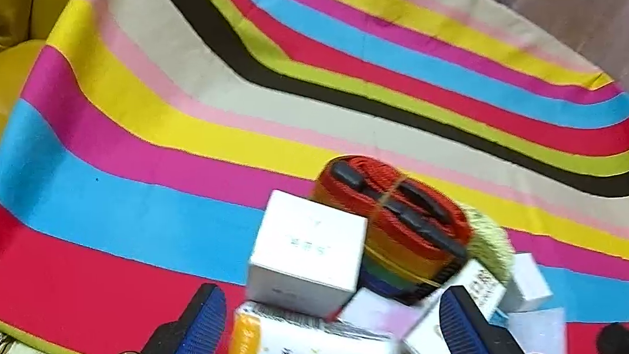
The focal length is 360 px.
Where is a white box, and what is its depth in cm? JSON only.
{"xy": [309, 245], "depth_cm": 14.0}
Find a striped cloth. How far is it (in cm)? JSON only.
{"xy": [218, 54], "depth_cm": 34.3}
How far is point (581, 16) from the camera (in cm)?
54.3
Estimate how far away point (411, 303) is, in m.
0.193
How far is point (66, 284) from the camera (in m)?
0.163
